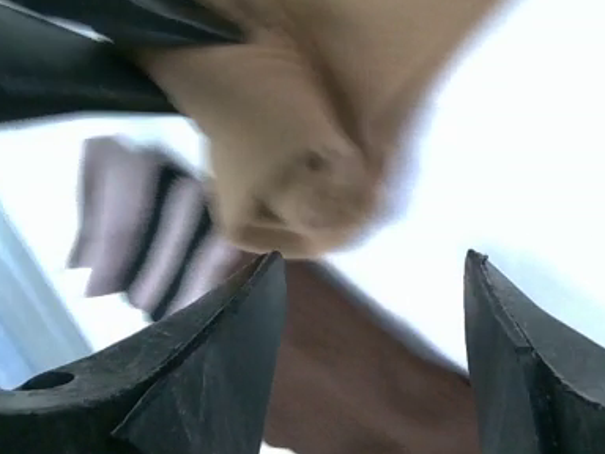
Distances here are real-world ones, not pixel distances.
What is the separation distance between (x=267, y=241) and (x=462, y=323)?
0.220 ft

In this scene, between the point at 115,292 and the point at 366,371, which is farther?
the point at 115,292

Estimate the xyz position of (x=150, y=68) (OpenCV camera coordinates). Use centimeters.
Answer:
(-3.8, -4.0, 16.2)

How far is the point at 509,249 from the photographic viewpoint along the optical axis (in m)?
0.17

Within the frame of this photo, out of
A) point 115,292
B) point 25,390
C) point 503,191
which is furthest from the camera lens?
point 115,292

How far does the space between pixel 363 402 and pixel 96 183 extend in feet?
0.42

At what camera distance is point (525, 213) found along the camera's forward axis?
0.16m

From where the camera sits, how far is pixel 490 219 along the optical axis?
17.0 centimetres

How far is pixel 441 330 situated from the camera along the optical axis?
19.7 centimetres

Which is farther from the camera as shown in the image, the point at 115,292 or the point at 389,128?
the point at 115,292

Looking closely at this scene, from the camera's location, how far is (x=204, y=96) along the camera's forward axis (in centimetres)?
15.5

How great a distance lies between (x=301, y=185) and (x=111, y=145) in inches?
4.55

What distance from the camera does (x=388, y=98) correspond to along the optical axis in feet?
0.54

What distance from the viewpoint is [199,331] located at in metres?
0.10

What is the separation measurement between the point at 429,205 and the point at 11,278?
0.817 ft

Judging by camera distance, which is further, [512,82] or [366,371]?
[366,371]

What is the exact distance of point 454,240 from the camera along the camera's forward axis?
180mm

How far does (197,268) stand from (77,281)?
0.321ft

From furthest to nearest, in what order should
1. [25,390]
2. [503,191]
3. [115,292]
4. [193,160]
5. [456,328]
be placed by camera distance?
[115,292], [193,160], [456,328], [503,191], [25,390]

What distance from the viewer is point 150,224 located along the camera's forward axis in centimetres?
24.3

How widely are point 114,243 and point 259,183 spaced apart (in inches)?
4.45

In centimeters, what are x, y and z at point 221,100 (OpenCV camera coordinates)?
(-1.9, -3.1, 15.3)

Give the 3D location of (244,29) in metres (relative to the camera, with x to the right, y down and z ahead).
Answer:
(-0.015, -0.053, 0.167)
